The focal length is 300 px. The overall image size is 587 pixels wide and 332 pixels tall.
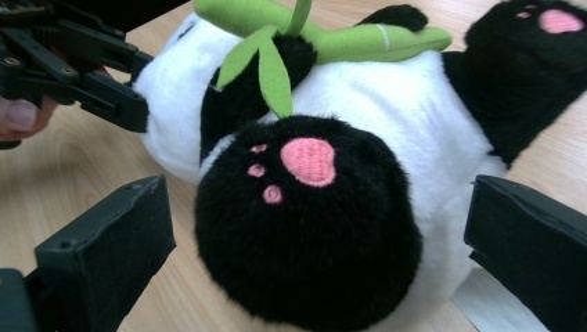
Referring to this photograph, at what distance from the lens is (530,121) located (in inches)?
4.24

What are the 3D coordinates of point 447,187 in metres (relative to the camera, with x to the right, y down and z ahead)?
(0.056, 0.008, 0.109)

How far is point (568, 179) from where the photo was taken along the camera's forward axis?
18.6 cm

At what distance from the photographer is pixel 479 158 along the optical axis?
113 mm

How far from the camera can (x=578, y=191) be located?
0.590 ft

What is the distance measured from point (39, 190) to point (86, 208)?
6.3 centimetres

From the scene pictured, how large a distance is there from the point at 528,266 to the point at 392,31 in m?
0.101

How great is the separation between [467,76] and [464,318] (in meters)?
0.118

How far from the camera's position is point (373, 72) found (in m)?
0.122

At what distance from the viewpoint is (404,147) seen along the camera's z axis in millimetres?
107

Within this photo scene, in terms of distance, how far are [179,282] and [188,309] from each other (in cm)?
1.9

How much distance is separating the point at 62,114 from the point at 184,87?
0.258 meters

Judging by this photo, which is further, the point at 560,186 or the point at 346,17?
the point at 346,17

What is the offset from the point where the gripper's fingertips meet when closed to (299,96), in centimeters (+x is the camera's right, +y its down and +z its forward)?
(-0.6, -3.5, 1.1)

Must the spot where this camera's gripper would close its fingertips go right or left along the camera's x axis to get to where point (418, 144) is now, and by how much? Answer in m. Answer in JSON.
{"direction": "right", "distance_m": 0.036}

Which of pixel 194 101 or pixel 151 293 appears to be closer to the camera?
pixel 194 101

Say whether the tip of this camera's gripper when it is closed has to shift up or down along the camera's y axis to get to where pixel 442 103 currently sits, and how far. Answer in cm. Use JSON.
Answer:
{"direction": "up", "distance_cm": 3.0}

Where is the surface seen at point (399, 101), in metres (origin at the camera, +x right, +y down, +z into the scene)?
(0.040, -0.024, 0.112)

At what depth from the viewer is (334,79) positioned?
122 mm

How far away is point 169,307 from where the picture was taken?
0.179 metres

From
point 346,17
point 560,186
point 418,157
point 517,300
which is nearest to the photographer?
point 418,157

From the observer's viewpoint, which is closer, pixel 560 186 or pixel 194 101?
pixel 194 101

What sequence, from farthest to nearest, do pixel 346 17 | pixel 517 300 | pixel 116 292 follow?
pixel 346 17 → pixel 517 300 → pixel 116 292

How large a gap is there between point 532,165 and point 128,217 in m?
0.233

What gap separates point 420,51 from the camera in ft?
0.433

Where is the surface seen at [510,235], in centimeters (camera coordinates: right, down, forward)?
(5.3, 1.7, 7.3)

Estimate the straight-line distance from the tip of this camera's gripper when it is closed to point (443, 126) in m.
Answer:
0.051
